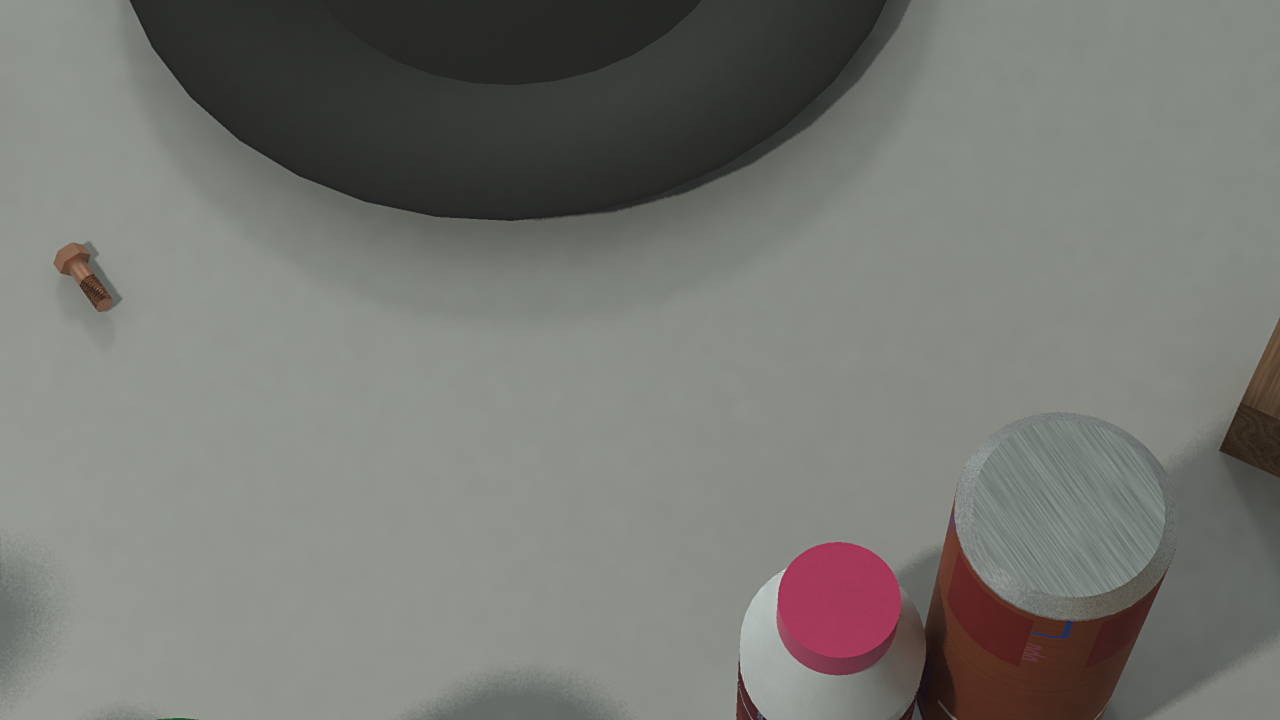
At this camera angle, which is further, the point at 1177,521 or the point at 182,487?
the point at 182,487

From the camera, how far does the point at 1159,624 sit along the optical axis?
752 mm

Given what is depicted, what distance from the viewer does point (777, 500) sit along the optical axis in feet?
2.53

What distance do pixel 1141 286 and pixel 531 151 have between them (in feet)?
0.62

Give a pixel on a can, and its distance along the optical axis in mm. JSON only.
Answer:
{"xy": [1046, 572], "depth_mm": 617}

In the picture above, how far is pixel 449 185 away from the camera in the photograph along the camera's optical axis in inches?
31.58

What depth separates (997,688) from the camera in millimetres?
669

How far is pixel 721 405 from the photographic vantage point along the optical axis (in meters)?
0.78

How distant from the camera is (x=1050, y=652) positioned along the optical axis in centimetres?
63.7

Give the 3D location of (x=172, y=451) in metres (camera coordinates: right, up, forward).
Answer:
(-0.138, -0.027, 0.781)

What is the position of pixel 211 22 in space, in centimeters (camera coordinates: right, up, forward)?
(-13.4, 10.6, 83.1)

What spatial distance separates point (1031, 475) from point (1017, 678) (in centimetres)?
6.0

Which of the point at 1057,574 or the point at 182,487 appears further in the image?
the point at 182,487

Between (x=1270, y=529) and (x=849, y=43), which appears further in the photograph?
(x=849, y=43)

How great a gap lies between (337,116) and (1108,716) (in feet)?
0.96

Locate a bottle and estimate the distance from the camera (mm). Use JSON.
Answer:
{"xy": [831, 641], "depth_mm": 640}

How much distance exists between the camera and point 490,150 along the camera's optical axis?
0.81m

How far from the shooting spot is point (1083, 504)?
2.047 ft

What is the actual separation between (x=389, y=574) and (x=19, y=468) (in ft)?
0.38
